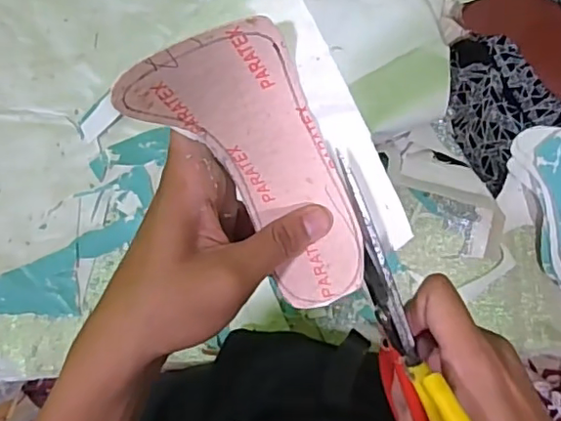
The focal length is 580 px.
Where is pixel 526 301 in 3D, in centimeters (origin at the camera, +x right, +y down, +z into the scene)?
(27.3, 9.9, 65.9)

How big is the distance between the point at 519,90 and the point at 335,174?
1.420ft

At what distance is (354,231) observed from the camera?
0.288 metres

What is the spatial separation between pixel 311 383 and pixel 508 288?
0.295 m

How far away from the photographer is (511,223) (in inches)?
26.03

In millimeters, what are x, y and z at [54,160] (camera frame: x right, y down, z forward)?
(-262, -58, 656)

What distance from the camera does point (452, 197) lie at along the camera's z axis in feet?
2.111

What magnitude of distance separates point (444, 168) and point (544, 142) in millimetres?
109

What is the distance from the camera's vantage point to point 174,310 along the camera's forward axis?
257mm

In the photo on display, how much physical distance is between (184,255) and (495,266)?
483 millimetres

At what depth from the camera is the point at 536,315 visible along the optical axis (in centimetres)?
65.9

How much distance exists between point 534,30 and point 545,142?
122mm

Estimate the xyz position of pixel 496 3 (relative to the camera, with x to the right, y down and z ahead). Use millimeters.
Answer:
(239, -230, 627)

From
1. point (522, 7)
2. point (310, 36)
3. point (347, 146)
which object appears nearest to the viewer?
point (310, 36)

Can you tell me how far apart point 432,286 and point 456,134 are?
1.247 ft

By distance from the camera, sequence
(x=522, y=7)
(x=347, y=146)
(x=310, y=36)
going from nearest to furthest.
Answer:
(x=310, y=36), (x=347, y=146), (x=522, y=7)

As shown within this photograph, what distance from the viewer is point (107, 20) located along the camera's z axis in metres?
0.656

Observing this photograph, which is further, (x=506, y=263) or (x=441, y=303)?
(x=506, y=263)

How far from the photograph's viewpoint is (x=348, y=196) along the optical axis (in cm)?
28.7

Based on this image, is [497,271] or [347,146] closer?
[347,146]

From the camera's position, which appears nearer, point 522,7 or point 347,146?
point 347,146

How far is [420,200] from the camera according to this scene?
25.64 inches

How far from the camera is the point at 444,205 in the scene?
25.64 inches
